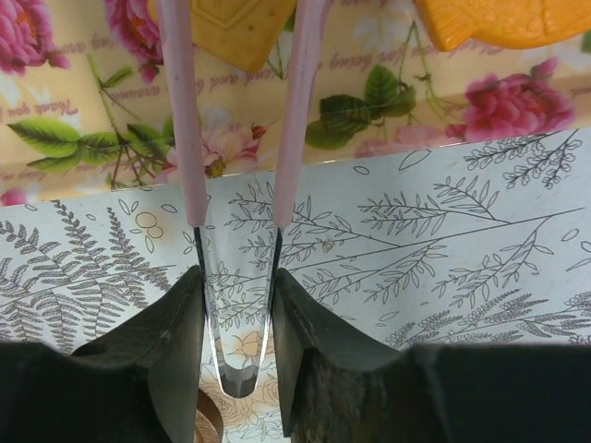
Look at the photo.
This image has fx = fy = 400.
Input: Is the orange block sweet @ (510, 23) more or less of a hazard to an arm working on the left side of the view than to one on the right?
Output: less
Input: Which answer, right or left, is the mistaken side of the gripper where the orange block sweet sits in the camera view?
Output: left
